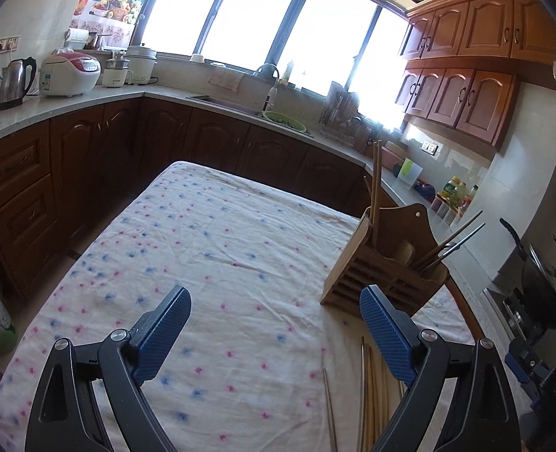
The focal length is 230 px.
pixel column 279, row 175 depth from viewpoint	1359mm
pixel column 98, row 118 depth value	769mm
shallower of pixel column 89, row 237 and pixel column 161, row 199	pixel column 161, row 199
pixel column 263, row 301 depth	292mm
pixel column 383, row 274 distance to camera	278mm
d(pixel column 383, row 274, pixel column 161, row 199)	382mm
